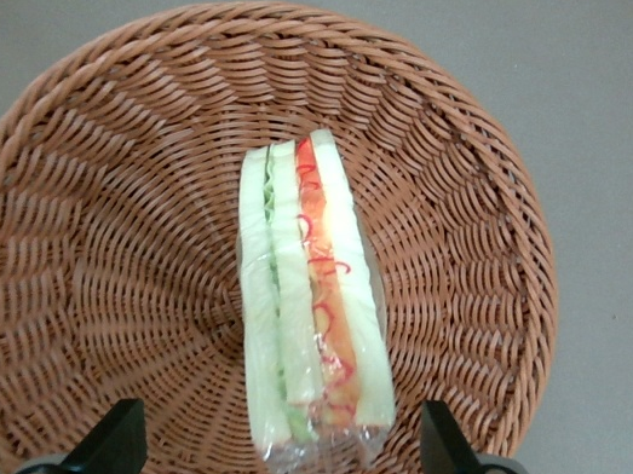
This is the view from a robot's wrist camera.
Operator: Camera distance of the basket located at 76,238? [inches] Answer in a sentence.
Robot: From the lens, the basket located at 76,238 is about 10.2 in away.
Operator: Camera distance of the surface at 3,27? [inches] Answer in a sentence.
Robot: From the lens, the surface at 3,27 is about 10.3 in away.
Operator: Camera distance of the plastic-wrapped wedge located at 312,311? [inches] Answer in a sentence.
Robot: From the lens, the plastic-wrapped wedge located at 312,311 is about 6.5 in away.
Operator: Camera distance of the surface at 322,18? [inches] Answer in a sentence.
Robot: From the lens, the surface at 322,18 is about 8.4 in away.
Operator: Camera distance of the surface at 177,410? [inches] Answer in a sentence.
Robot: From the lens, the surface at 177,410 is about 10.5 in away.
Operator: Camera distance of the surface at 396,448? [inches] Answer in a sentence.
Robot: From the lens, the surface at 396,448 is about 10.5 in away.
